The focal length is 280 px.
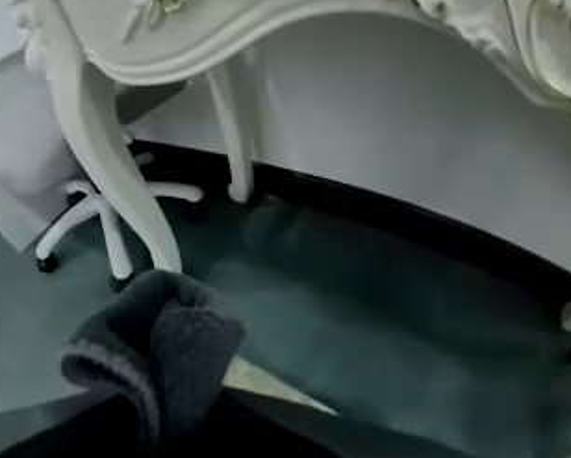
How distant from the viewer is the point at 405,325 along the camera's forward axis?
610mm

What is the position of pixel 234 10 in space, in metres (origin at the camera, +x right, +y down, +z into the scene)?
(-0.018, -0.122, 0.137)

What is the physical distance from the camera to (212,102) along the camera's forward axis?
690 millimetres

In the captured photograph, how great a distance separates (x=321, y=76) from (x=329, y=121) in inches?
3.92

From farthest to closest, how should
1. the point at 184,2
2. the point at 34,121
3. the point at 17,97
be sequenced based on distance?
the point at 17,97 > the point at 34,121 > the point at 184,2

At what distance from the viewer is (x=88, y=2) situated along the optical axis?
0.466 ft

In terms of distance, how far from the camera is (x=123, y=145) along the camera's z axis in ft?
1.081

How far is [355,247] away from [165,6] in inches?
26.41

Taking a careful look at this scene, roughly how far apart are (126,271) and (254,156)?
0.468 m

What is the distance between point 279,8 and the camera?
13.4cm

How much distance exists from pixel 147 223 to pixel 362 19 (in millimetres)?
527

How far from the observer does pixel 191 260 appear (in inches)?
27.40

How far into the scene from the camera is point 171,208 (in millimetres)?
813

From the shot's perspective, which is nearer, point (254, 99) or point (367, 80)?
point (367, 80)

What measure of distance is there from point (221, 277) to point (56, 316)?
18.47 inches

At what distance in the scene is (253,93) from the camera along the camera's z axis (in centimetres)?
64.1

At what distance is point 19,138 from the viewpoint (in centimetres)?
32.5

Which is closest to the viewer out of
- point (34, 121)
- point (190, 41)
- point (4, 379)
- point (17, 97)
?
point (190, 41)

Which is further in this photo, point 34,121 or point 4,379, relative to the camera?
point 4,379

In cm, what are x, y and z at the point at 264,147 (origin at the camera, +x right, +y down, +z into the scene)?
(-5.0, -21.8, 75.5)

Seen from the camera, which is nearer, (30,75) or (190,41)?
(190,41)

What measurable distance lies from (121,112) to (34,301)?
0.620 meters

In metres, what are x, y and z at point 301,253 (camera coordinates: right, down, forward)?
(0.040, 0.059, 0.722)
